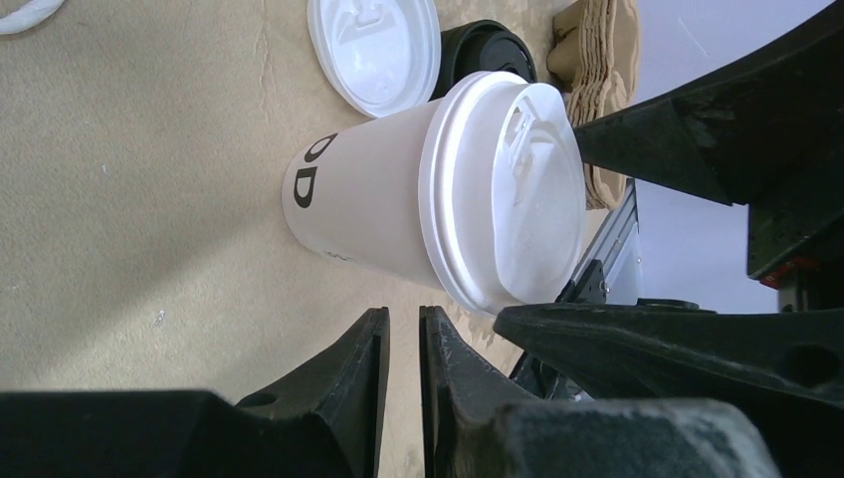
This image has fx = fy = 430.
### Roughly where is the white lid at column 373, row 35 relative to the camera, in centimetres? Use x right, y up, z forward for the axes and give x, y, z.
-3.1, 11.7, 23.9

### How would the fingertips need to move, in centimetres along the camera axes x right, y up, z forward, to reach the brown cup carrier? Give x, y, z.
15.5, 19.0, 22.9

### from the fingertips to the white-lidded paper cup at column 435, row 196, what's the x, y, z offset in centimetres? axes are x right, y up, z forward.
1.0, 3.9, -1.9

